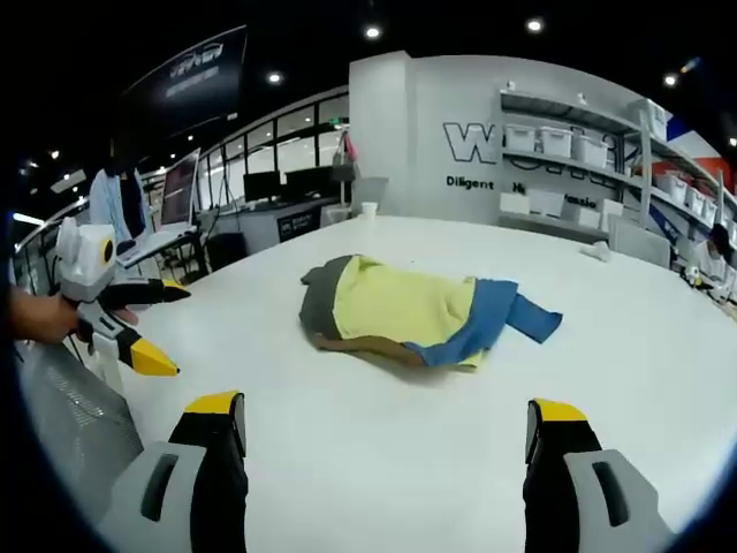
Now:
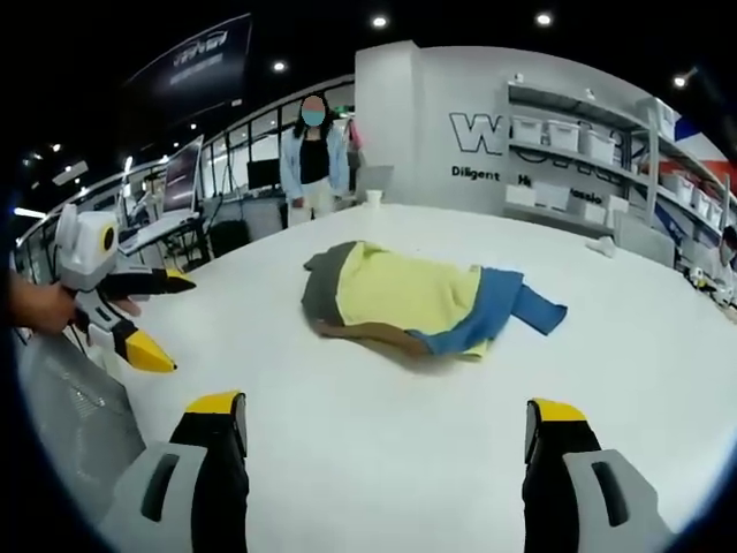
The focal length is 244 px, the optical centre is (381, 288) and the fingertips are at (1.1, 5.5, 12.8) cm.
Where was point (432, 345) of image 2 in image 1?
[427, 357]
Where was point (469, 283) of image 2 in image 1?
[463, 295]
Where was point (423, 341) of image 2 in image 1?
[418, 353]
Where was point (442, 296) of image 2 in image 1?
[437, 308]
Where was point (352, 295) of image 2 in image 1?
[349, 309]
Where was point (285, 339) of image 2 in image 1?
[282, 352]
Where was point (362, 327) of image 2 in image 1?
[358, 341]
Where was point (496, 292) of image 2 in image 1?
[491, 302]
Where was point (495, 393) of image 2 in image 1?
[491, 401]
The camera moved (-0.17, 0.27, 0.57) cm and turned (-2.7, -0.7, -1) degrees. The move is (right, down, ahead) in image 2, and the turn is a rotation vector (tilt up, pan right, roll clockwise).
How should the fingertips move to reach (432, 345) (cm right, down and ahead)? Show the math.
Match in image 1: (427, 357)
Lens distortion: small
Corrected for the turn = (427, 357) rotated by (2.7, 0.7, 1) degrees = (428, 346)
Parallax in x = 428 − 432 = -4 px, too small to triangulate
Depth by eye ≈ 23.2 cm
Right of the camera ≈ 5.0 cm
Down from the camera ≈ 5.7 cm
Offset = (right, down, depth) − fingertips = (5.0, 5.7, 23.2) − (1.1, 5.5, 12.8) = (3.9, 0.2, 10.4) cm
Between the fingers? no
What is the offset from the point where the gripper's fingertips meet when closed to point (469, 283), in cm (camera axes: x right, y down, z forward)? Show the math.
Match in image 1: (463, 295)
Lens distortion: small
Corrected for the turn = (463, 295) rotated by (2.7, 0.7, 1) degrees = (466, 285)
Parallax in x = 466 − 469 = -3 px, too small to triangulate
Depth by eye ≈ 34.0 cm
Right of the camera ≈ 12.7 cm
Down from the camera ≈ -0.6 cm
Offset = (right, down, depth) − fingertips = (12.7, -0.6, 34.0) − (1.1, 5.5, 12.8) = (11.6, -6.1, 21.2) cm
Between the fingers? no
